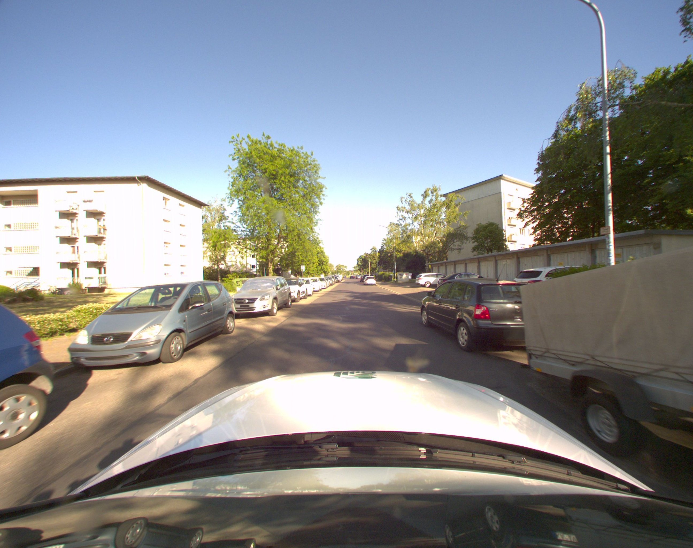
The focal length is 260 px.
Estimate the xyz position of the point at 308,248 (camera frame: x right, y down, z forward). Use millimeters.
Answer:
(-6451, -3545, 38776)

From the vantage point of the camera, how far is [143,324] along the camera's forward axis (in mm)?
4802

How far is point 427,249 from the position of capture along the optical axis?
4099 cm

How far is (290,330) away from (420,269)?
56.1 metres

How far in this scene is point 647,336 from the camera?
2.03 meters

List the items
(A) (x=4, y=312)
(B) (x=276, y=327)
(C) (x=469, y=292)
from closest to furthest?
1. (A) (x=4, y=312)
2. (C) (x=469, y=292)
3. (B) (x=276, y=327)

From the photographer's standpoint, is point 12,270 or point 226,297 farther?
point 12,270

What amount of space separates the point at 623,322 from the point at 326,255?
71.1 metres

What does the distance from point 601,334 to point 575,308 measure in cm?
37

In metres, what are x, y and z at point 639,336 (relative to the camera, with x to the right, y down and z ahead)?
(2.33, 0.51, 2.10)

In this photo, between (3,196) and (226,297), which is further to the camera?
(3,196)

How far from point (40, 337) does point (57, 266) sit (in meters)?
39.4

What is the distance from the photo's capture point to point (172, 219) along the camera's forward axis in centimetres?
3338

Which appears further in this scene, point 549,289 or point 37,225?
point 37,225

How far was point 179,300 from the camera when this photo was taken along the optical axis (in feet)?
18.3

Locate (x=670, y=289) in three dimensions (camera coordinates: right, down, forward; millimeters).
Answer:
(2345, 122, 1907)

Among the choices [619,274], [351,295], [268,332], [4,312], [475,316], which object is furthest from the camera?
[351,295]

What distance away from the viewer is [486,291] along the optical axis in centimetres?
515

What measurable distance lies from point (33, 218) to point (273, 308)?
1616 inches

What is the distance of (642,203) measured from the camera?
60.7 ft

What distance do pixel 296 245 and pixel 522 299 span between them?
33.6 metres

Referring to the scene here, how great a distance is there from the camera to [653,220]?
90.9 feet

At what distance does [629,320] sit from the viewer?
2.19 m
